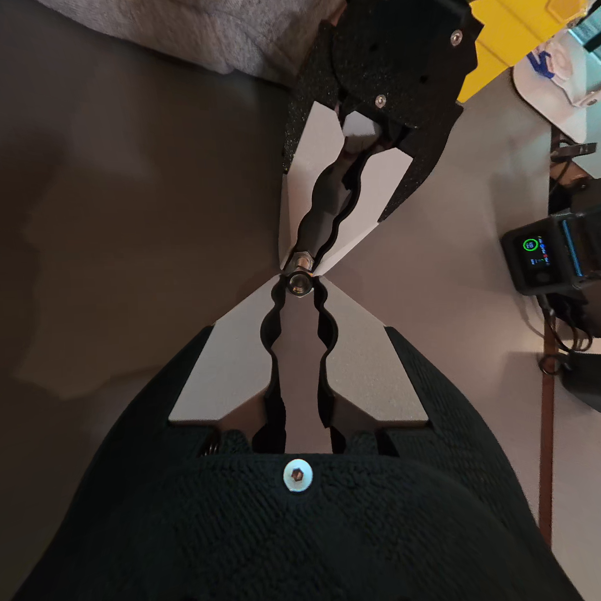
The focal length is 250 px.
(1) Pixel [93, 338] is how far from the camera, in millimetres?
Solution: 149 mm
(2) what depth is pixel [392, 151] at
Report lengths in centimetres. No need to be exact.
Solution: 15 cm
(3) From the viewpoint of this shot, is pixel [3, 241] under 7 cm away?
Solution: no
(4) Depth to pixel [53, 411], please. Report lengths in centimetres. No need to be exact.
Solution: 14 cm
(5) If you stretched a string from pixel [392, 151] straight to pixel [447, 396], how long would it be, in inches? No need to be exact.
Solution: 6 in
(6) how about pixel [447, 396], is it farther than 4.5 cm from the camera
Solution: yes
